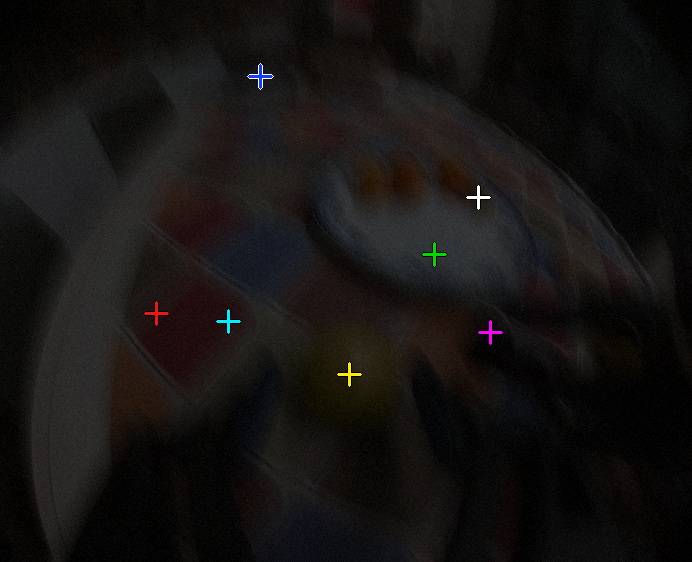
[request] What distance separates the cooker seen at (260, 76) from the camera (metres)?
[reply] 0.490 metres
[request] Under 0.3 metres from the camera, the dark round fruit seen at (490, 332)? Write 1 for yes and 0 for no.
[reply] 1
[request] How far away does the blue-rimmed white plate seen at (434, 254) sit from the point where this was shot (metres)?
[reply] 0.201 metres
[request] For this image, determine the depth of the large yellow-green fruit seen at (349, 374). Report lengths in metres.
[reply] 0.099 metres
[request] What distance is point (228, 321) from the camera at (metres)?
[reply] 0.154 metres
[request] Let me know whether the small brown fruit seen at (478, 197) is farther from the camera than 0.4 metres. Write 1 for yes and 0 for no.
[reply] 0
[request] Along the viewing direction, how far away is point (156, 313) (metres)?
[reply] 0.150 metres
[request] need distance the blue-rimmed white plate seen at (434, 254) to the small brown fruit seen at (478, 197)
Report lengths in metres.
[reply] 0.103 metres
